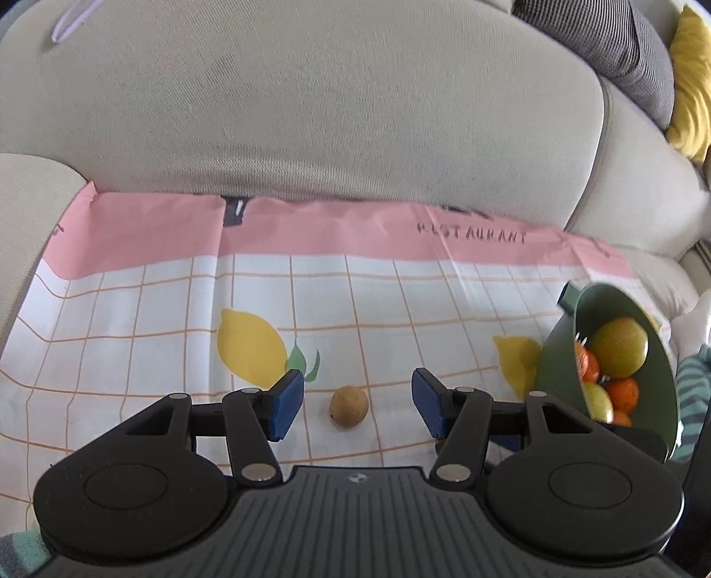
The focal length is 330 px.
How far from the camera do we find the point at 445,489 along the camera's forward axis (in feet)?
0.187

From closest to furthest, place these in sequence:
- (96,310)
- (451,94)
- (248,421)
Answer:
(248,421) → (96,310) → (451,94)

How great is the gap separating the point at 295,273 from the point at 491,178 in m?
0.300

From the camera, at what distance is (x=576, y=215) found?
490 mm

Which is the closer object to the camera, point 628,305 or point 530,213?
point 628,305

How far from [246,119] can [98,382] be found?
0.282 m

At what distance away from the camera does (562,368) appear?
21.2cm

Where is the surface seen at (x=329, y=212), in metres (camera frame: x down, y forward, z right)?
(-0.085, 0.325, -0.027)

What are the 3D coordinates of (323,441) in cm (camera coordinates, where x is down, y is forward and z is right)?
(9.7, 20.8, -2.3)

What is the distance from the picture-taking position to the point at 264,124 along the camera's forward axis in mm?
303

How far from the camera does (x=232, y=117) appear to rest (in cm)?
29.0

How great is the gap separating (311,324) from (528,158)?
14.86 inches

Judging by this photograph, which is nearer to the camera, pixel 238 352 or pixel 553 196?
pixel 238 352

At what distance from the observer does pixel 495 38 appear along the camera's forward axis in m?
0.292

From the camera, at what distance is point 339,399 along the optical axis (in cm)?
20.9

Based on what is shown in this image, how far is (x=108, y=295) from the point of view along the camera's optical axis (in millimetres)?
228

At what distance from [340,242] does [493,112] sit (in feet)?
0.866

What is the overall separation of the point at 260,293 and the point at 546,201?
44.5 centimetres

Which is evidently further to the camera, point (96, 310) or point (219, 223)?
point (219, 223)

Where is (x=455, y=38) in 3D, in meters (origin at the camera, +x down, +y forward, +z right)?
(-0.300, 0.285, 0.114)

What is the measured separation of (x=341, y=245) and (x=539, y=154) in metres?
0.330

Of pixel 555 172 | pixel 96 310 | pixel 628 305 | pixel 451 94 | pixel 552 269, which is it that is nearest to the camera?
pixel 96 310

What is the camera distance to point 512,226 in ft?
1.330
